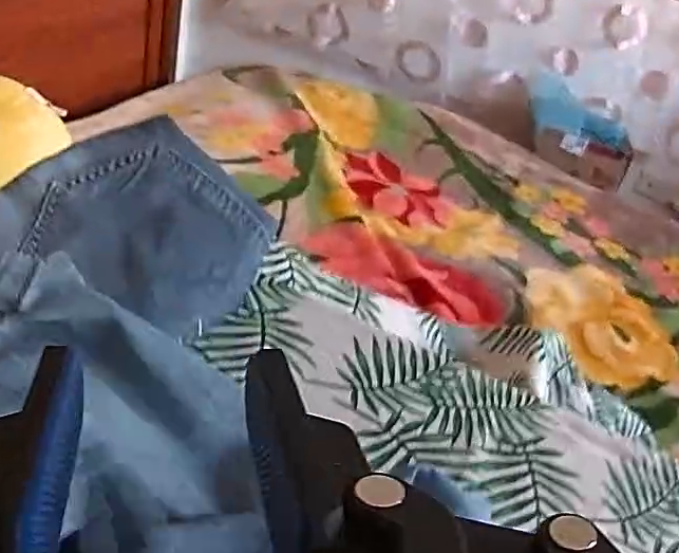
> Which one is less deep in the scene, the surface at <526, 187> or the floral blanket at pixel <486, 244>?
The floral blanket at pixel <486, 244> sits closer.
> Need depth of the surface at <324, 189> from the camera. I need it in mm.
It's roughly 1108 mm from the lens.
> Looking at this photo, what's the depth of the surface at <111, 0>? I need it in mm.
That's 1097 mm.
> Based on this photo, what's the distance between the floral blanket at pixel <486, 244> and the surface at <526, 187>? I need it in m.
Approximately 0.26 m.
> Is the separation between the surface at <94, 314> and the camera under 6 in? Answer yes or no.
No.
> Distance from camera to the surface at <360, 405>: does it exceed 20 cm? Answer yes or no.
Yes.
